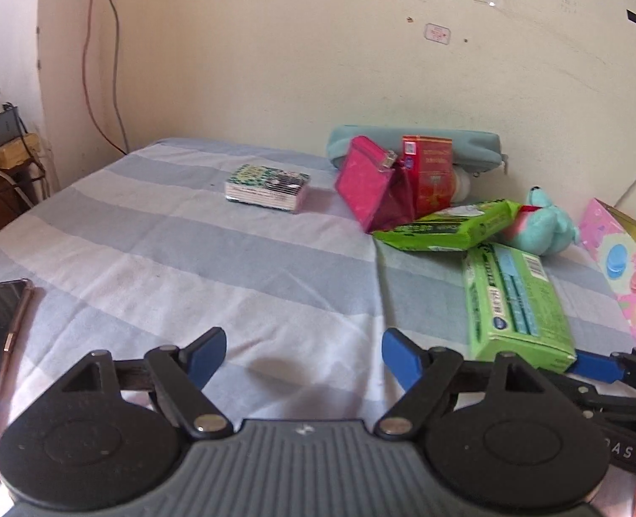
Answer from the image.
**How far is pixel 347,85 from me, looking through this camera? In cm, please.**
~38.3 centimetres

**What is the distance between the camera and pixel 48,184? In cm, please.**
~39.9 centimetres

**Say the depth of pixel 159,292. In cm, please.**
~20.0 centimetres

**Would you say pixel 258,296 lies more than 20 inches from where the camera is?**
Nope

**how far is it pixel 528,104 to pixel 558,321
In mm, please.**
~323 millimetres

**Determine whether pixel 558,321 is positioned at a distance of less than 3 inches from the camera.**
Nope

